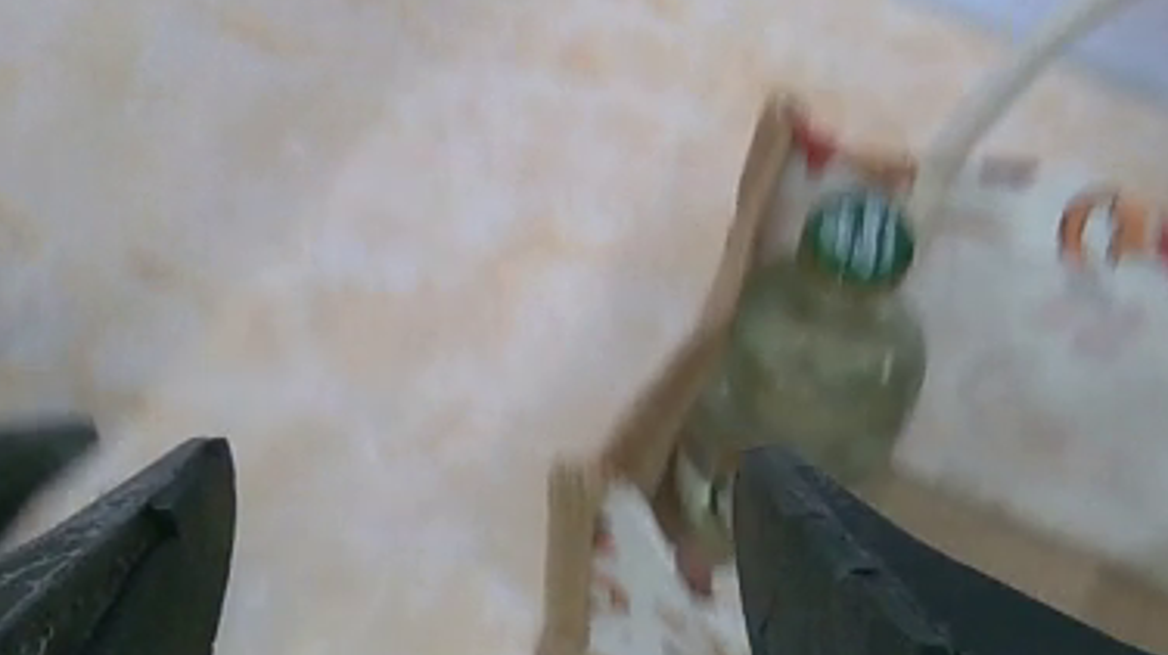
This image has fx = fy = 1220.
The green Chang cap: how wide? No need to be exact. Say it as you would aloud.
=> Twenty-seven millimetres.
